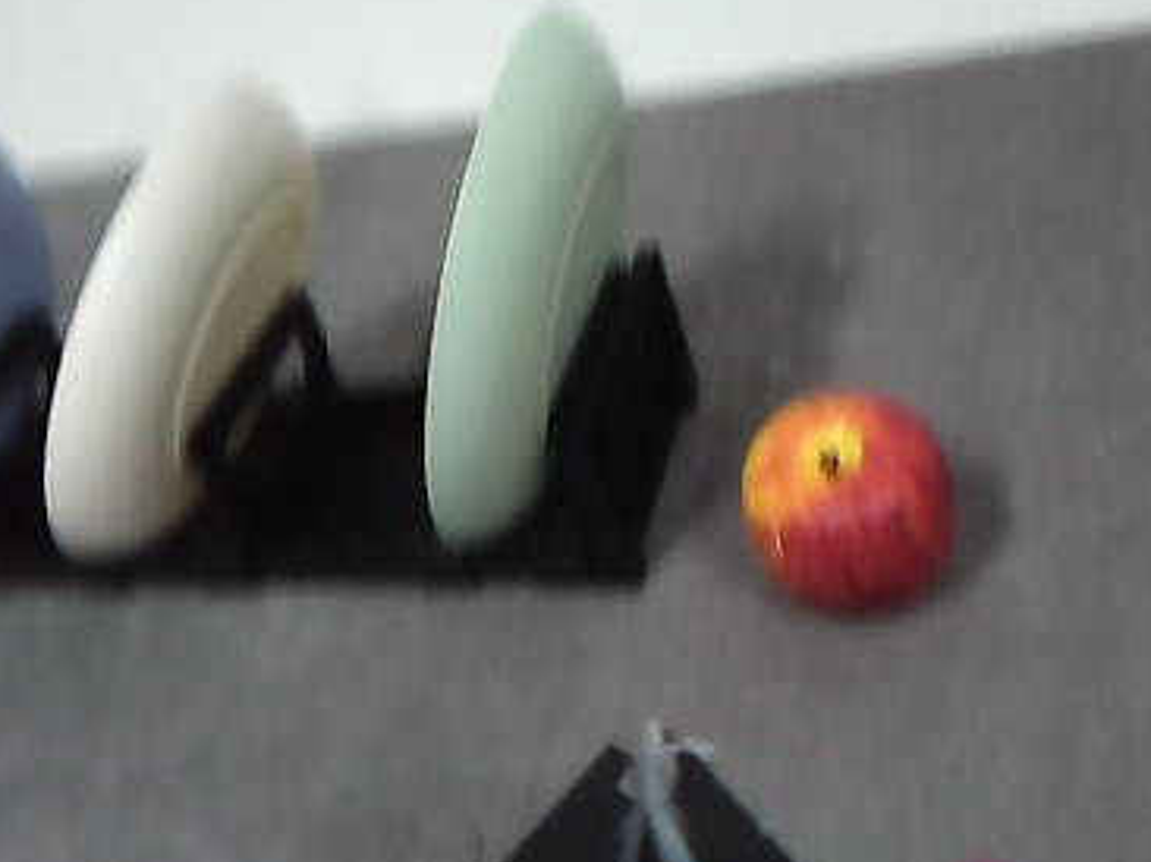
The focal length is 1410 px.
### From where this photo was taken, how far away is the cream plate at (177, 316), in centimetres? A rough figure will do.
approx. 48 cm

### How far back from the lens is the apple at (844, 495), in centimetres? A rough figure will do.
approx. 45 cm

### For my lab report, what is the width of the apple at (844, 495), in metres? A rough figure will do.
approx. 0.07 m

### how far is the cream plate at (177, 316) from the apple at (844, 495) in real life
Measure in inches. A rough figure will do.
approx. 9 in

